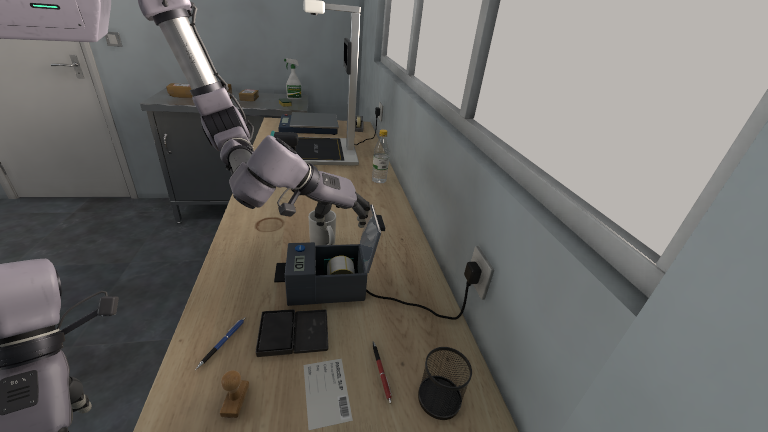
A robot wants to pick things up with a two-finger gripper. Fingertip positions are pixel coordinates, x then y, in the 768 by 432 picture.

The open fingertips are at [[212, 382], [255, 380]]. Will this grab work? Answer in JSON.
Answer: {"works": true}

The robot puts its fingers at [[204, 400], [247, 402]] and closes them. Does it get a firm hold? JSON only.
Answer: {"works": false, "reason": "slips"}

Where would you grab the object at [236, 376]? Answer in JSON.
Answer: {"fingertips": [[210, 390], [254, 380]]}

